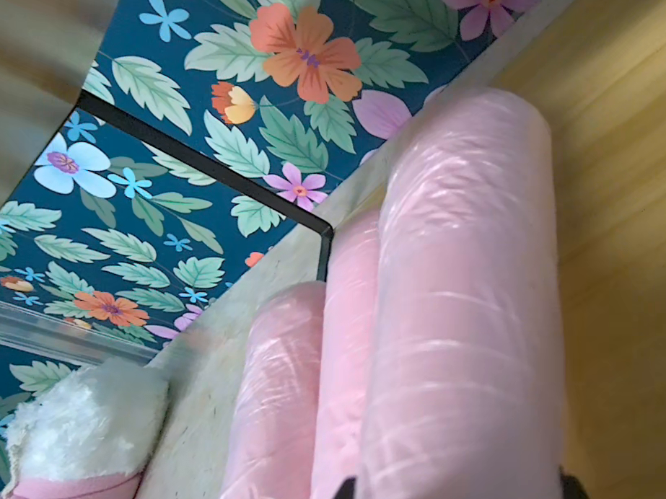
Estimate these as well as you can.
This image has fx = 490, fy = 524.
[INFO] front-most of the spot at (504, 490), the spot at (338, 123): the spot at (504, 490)
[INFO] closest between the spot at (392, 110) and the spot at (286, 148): the spot at (392, 110)
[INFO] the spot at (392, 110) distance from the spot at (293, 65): 3.1 inches
